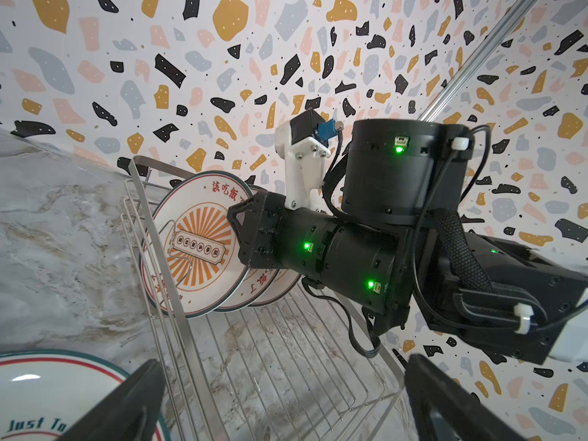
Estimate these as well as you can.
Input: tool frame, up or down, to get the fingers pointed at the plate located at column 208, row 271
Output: Shift down.
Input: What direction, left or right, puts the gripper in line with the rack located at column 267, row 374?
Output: Looks like left.
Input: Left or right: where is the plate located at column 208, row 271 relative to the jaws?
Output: Looks like left.
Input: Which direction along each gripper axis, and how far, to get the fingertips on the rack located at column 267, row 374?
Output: You'd move 0.8 inches to the left, 9.6 inches down and 6.8 inches forward.
